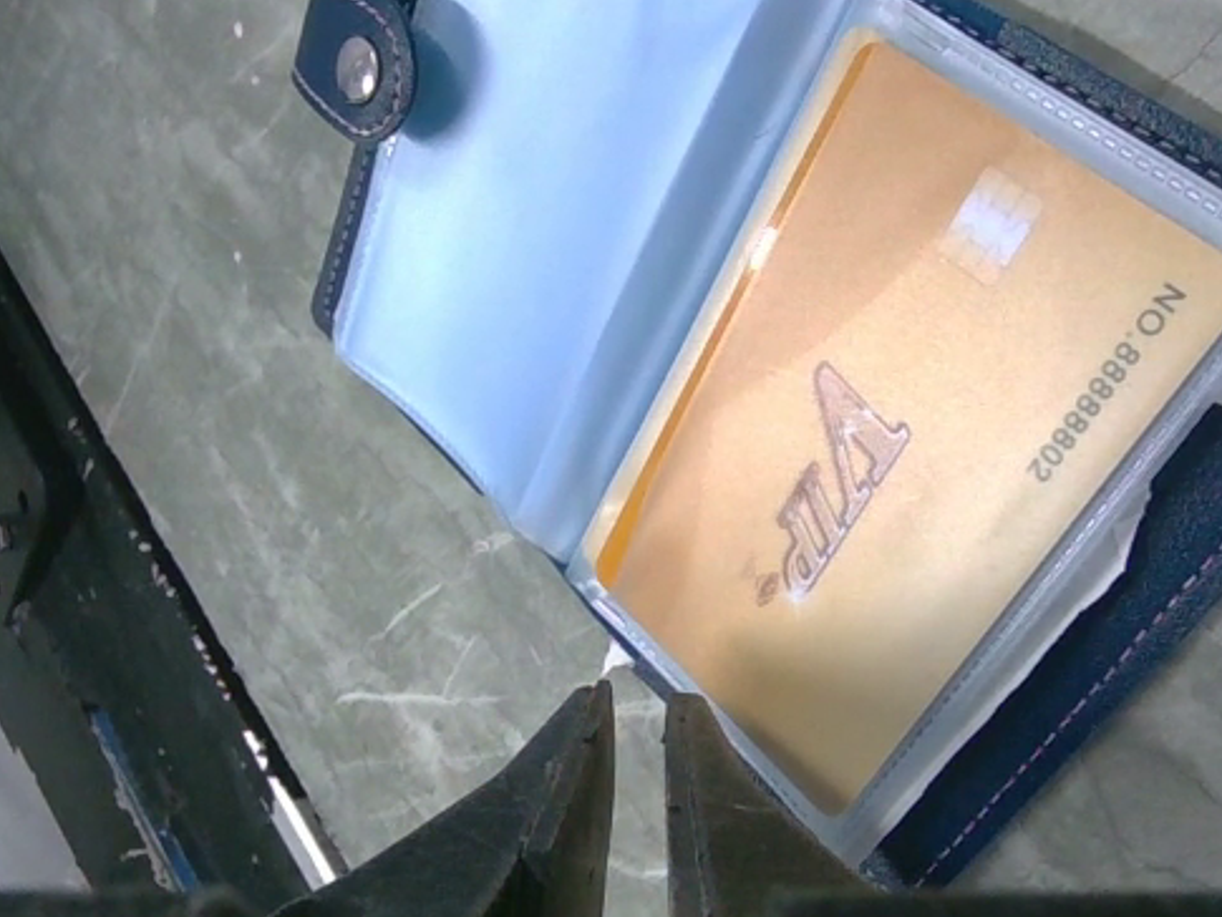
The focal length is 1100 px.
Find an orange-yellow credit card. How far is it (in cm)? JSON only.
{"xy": [966, 316], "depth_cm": 12.7}
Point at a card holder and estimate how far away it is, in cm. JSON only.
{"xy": [550, 240], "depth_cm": 16.3}
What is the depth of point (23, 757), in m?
0.35
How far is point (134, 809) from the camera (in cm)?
30.3
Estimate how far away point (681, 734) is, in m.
0.12
